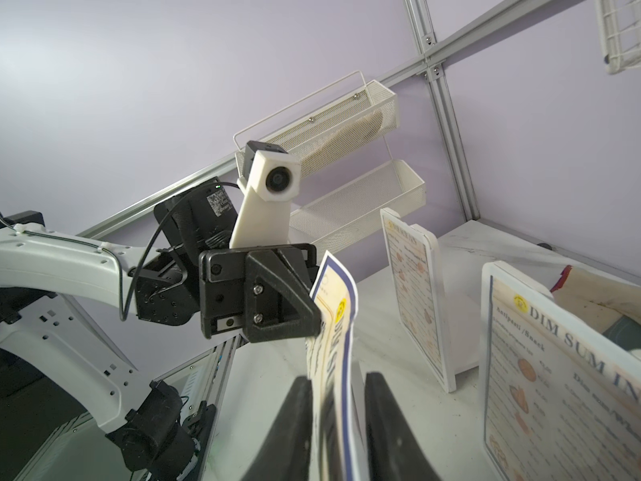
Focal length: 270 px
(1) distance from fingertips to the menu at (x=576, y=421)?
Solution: 17.8 centimetres
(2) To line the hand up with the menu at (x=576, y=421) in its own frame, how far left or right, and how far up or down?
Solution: 15.1 centimetres to the right, then 8.6 centimetres down
